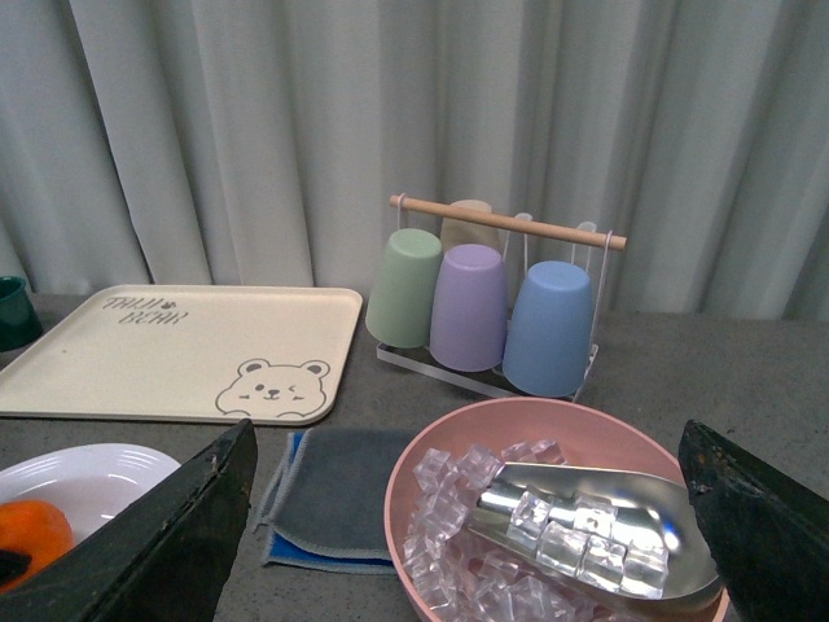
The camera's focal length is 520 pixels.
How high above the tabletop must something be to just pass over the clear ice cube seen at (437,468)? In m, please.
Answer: 0.084 metres.
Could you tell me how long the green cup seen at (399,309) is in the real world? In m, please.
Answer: 0.123 metres.
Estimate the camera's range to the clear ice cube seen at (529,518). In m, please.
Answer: 0.320 metres.
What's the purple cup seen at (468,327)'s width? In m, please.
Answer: 0.069 metres.
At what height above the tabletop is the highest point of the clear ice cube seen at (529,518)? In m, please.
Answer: 0.089 metres.
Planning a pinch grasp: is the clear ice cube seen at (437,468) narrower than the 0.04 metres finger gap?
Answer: Yes.
